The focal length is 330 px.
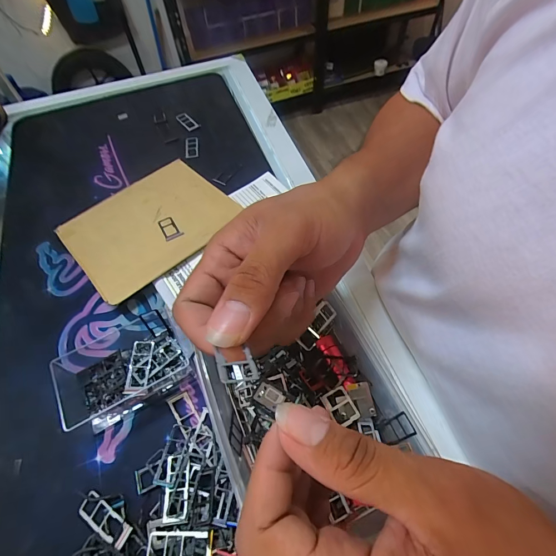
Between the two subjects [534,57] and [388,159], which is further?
[388,159]

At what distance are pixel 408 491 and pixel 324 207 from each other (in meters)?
0.13

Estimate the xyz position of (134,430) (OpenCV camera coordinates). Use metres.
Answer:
(-0.107, 0.114, 0.249)

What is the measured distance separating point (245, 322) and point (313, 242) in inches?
2.12

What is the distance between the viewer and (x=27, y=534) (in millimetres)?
219

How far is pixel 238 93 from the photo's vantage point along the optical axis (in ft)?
1.72

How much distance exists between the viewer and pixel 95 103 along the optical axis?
534 mm

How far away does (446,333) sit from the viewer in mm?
208

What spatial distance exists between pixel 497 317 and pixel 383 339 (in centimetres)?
11.6

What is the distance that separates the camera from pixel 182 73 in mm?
554

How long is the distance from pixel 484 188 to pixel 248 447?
20.7 cm

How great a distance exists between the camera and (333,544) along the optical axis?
0.387 ft

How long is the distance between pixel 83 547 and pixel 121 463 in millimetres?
48

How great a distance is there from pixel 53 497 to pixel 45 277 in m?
0.20

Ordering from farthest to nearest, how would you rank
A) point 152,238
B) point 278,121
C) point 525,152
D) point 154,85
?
point 154,85, point 278,121, point 152,238, point 525,152

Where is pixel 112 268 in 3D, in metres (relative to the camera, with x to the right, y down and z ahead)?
(-0.159, -0.009, 0.319)

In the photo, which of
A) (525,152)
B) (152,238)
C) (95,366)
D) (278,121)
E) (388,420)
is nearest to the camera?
(525,152)

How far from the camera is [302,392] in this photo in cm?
24.4

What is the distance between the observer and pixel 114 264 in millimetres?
324

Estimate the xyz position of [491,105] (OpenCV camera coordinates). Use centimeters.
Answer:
(11.1, -8.9, 17.3)

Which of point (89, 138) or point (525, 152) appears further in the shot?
point (89, 138)

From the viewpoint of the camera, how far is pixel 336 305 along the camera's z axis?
261 millimetres

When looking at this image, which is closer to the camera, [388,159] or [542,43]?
[542,43]
